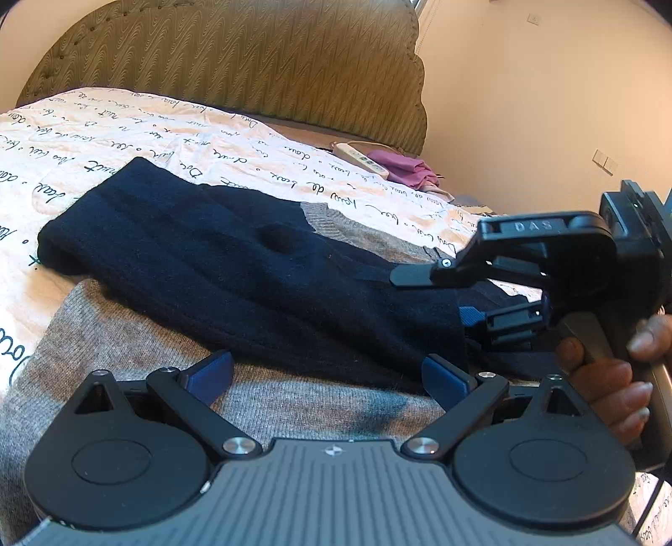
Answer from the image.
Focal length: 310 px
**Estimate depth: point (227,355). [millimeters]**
127

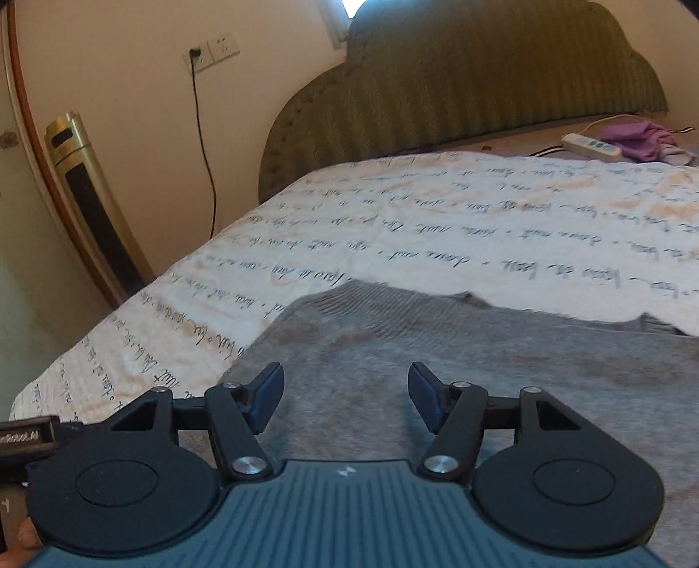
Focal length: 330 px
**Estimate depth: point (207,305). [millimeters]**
391

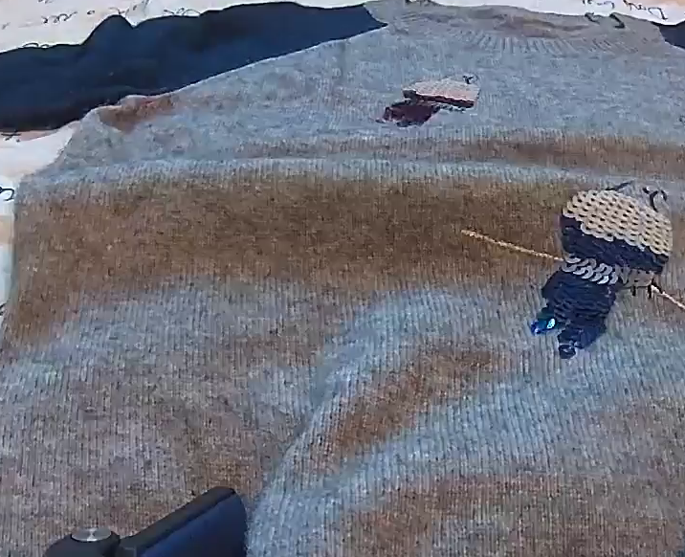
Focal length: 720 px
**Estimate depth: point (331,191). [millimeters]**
210

